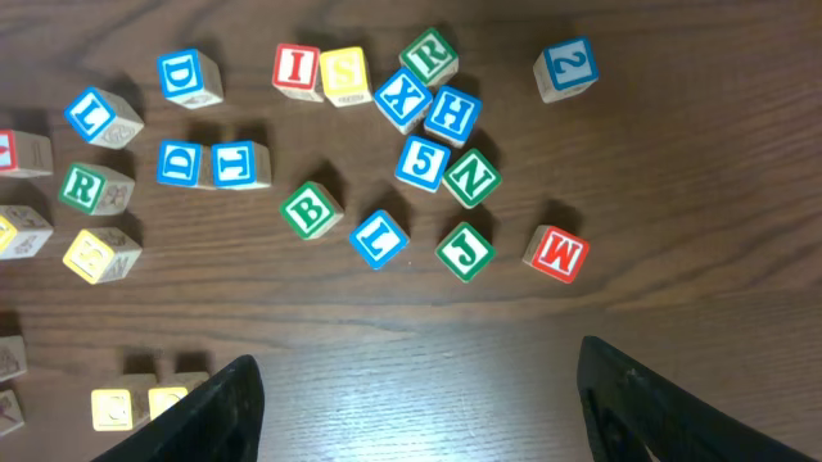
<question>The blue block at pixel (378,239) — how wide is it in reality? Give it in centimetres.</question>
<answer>About 3.2 cm.</answer>
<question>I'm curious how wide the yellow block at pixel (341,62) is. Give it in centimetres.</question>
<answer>About 2.9 cm.</answer>
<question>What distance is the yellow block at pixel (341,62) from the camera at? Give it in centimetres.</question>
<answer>About 28.3 cm.</answer>
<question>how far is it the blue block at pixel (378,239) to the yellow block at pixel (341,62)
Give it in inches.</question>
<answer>About 4.8 in.</answer>
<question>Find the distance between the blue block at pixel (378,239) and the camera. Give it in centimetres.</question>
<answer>About 28.4 cm.</answer>
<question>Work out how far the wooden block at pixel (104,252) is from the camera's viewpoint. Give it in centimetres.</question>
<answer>About 29.8 cm.</answer>
